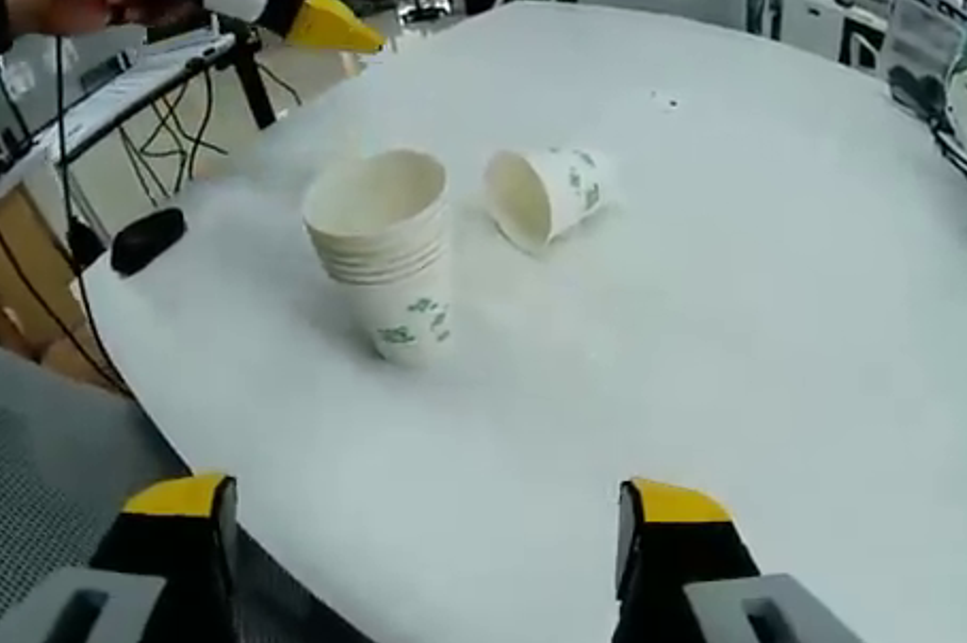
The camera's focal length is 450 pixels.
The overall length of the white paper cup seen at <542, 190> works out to 0.094 meters.
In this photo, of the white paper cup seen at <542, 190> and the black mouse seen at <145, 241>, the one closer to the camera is the white paper cup.
